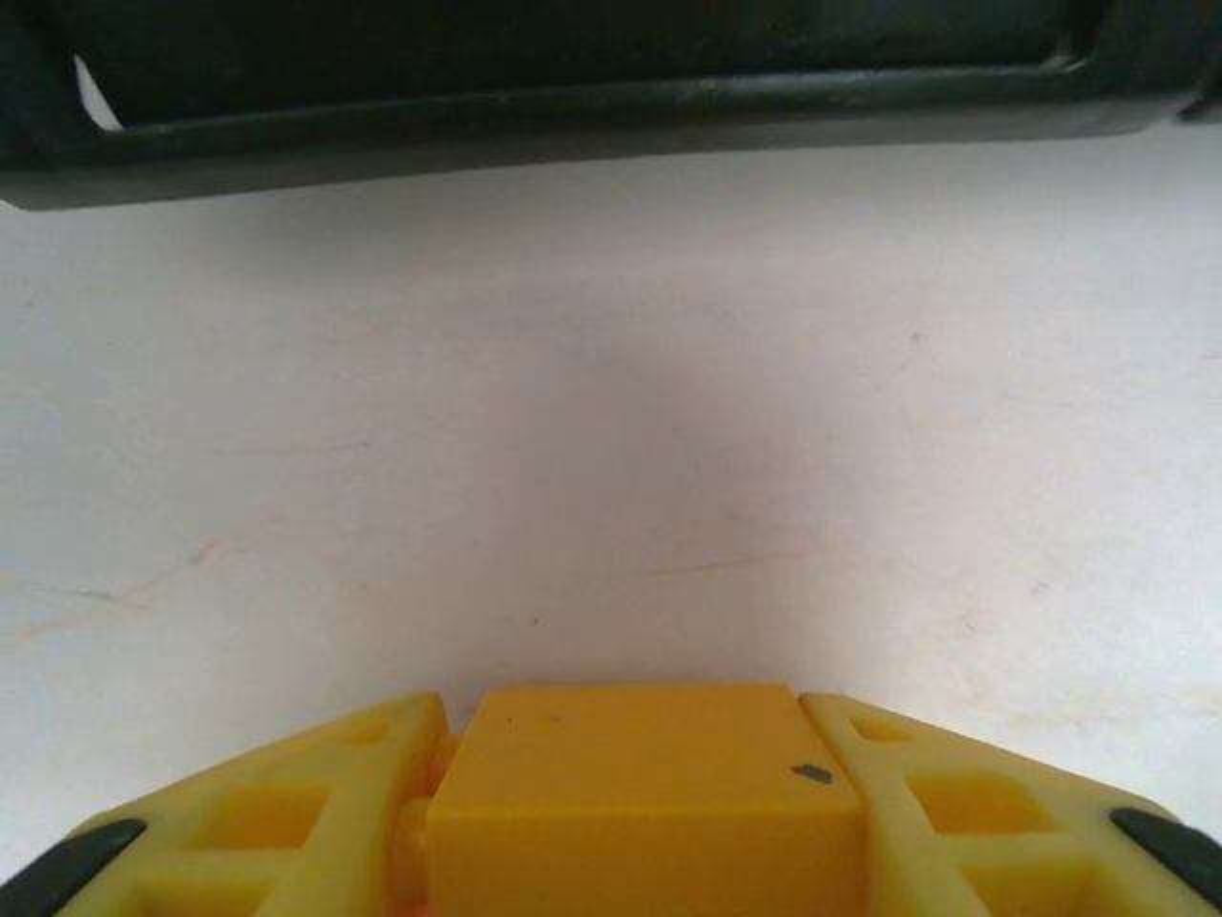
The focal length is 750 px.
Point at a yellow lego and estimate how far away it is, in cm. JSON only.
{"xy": [694, 801], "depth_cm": 6.5}
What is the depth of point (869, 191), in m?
0.103
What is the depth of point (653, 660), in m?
0.105
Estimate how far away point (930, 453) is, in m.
0.105
